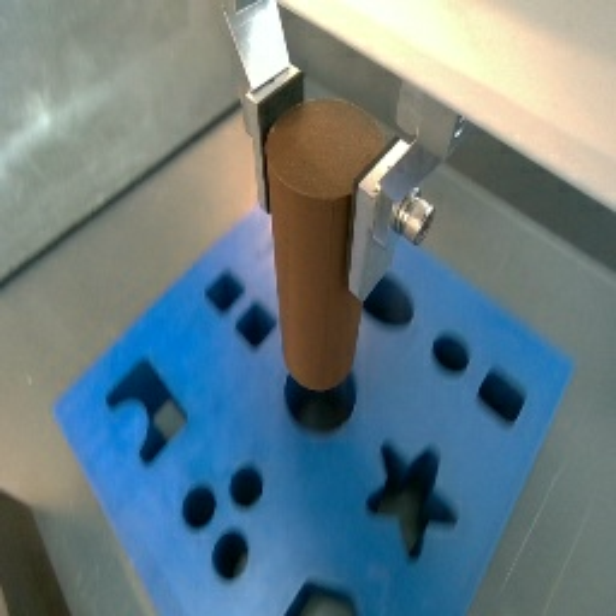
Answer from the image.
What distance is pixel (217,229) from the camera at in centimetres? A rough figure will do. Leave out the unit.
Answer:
36
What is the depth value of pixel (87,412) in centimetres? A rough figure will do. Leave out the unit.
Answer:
23
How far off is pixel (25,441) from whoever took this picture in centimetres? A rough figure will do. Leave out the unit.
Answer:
28
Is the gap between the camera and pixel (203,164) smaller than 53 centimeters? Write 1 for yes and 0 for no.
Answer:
1
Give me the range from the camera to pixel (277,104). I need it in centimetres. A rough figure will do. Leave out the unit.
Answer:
13
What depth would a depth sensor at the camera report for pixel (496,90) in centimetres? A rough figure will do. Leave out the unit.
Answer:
7
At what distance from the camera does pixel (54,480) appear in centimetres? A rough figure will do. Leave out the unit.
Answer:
26
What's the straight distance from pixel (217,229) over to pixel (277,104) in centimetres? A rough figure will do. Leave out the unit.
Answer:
24
